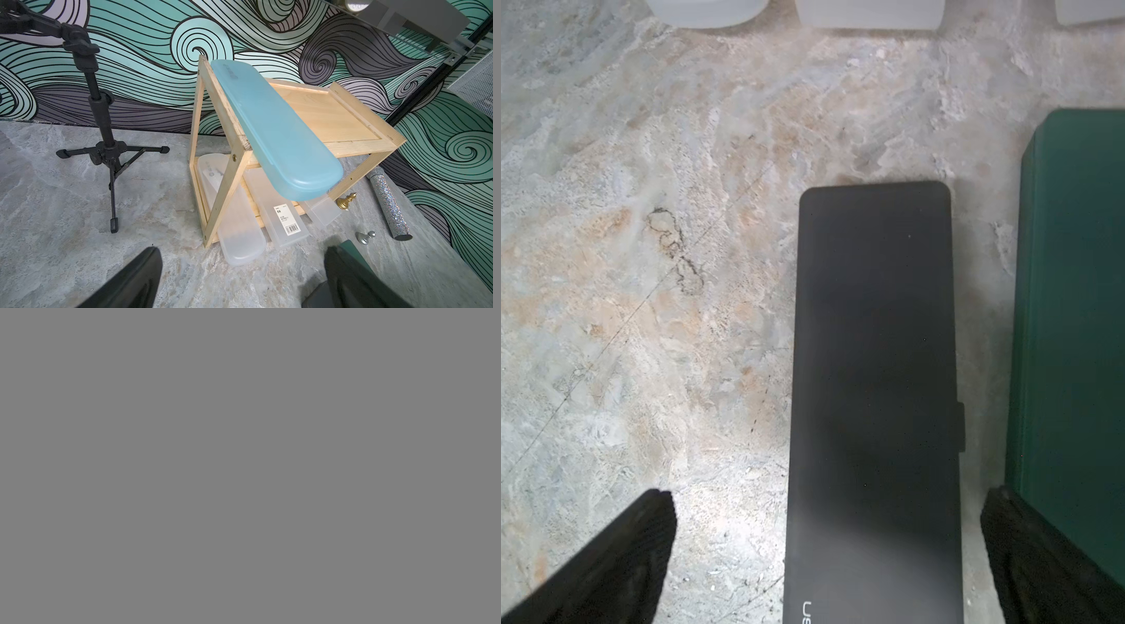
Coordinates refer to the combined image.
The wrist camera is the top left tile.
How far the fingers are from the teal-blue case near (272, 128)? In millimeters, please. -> 123
